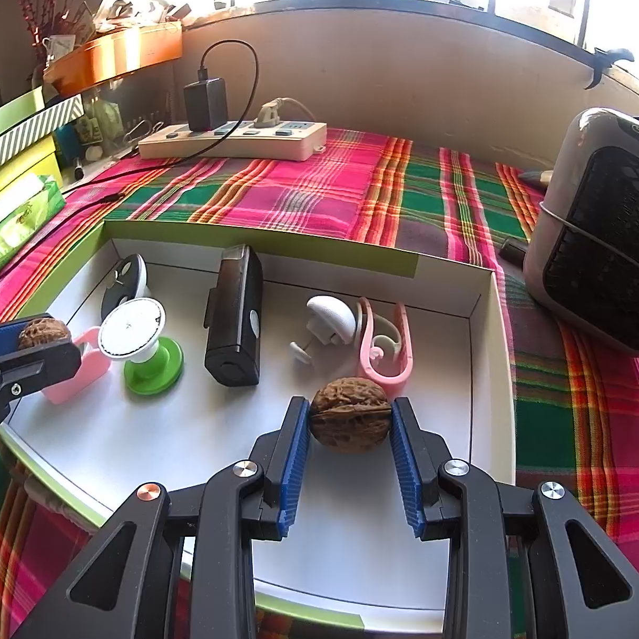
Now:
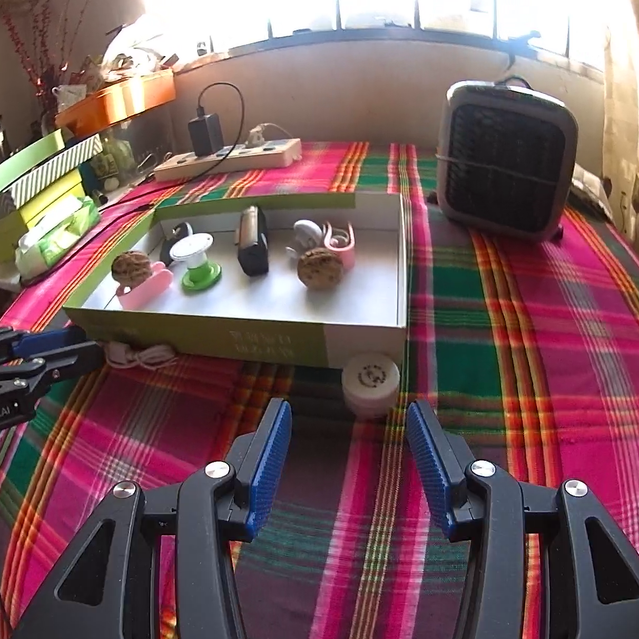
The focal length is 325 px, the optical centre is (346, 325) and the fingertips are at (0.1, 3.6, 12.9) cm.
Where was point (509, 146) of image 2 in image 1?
out of view
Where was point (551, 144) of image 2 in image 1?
out of view
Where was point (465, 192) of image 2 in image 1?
[572, 274]
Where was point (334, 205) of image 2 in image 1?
[379, 266]
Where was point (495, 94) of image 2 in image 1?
out of view
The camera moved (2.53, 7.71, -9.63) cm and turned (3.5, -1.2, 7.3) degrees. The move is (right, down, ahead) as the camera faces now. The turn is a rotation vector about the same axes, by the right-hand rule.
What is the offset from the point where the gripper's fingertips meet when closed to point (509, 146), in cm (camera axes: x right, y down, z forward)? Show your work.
Same point in image 1: out of view, so can't triangulate
Estimated depth ~ 19.8 cm
Right of the camera ~ 12.4 cm
Down from the camera ~ -13.7 cm
Offset = (right, down, depth) - fingertips = (12.4, -13.7, 19.8) - (0.1, 3.6, 12.9) = (12.3, -17.3, 6.9) cm
Between the fingers? no
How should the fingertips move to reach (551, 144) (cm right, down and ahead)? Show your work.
Same point in image 1: out of view, so can't triangulate
Estimated depth ~ 17.8 cm
Right of the camera ~ 15.2 cm
Down from the camera ~ -13.5 cm
Offset = (right, down, depth) - fingertips = (15.2, -13.5, 17.8) - (0.1, 3.6, 12.9) = (15.1, -17.1, 4.9) cm
Between the fingers? no
